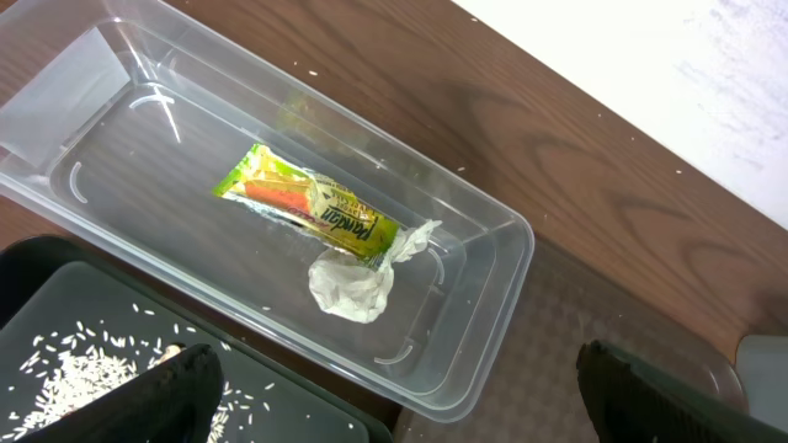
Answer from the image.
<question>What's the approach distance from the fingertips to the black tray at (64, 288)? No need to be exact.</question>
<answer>About 15 cm along the axis.</answer>
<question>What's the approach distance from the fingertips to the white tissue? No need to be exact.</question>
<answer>About 16 cm along the axis.</answer>
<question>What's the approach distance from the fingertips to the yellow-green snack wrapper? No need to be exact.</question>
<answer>About 21 cm along the axis.</answer>
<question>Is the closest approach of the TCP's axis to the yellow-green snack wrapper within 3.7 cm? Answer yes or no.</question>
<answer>No.</answer>
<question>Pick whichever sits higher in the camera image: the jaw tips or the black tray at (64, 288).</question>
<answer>The black tray at (64, 288) is higher in the camera image.</answer>
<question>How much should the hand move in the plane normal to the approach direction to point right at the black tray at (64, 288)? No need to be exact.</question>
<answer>Move 22 cm to the left and 8 cm down.</answer>
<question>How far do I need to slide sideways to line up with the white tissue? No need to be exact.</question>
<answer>Approximately 3 cm to the left.</answer>
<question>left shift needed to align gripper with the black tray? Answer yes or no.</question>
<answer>Yes.</answer>
